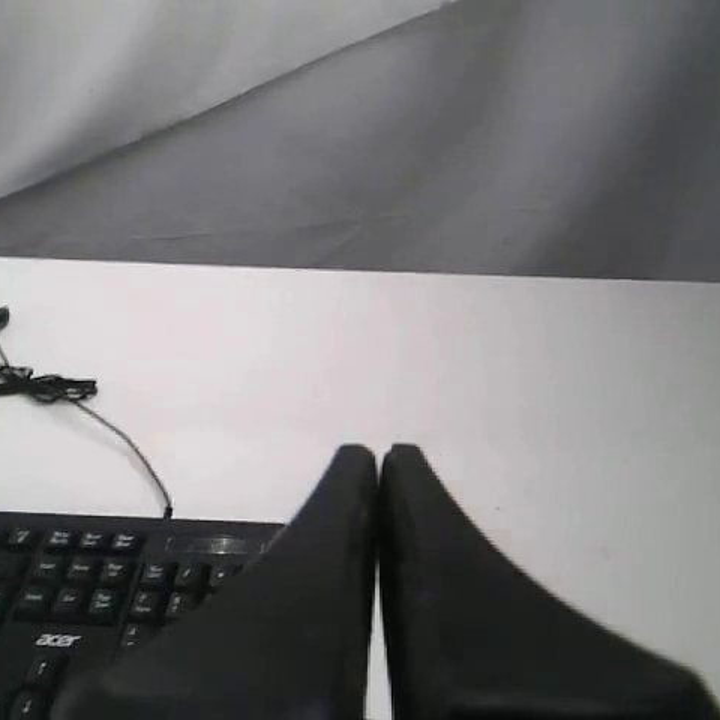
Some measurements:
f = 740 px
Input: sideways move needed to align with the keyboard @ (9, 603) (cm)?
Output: I'd say 19.2 centimeters to the left.
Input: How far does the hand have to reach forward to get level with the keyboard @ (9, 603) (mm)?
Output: 228 millimeters more.
